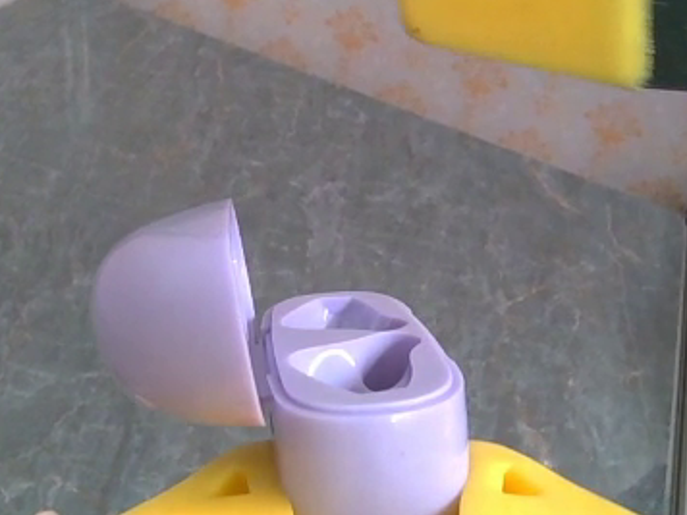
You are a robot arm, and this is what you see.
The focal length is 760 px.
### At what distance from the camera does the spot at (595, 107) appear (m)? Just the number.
0.730

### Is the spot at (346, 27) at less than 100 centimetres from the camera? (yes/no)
Yes

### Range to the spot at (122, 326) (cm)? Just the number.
7.6

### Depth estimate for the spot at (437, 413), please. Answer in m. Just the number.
0.073

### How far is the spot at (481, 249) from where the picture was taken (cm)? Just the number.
61.6

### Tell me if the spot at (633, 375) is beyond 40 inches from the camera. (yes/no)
No

